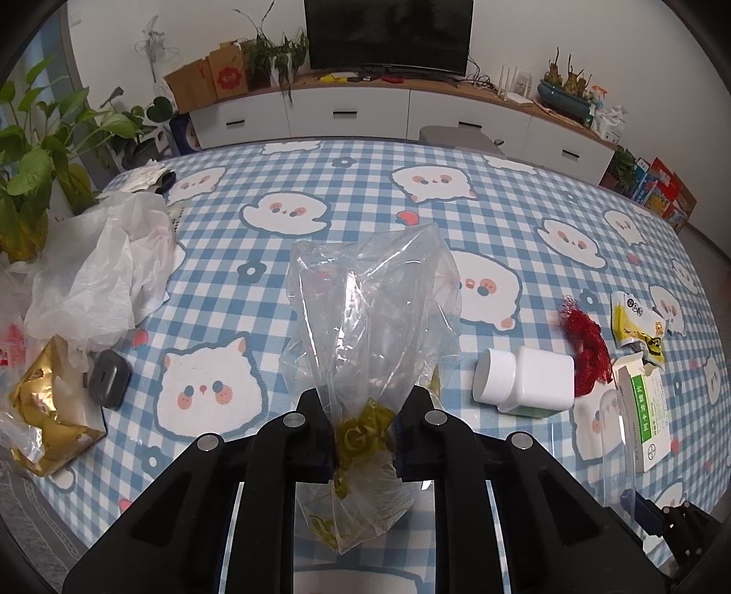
Q1. what is distance of the spot at pixel <492, 263> to the camera
Give it in inches.
A1. 9.7in

Q2. Let me check the distance from the spot at pixel <456, 242> to the spot at pixel <603, 304>. Give it in inches.
A2. 7.2in

Q3. Find the depth of the spot at pixel <312, 341>. Give it in inches.
A3. 3.5in

Q4. Work out how far the spot at pixel <302, 238> is from the spot at pixel <519, 336>. Give it in inches.
A4. 8.5in

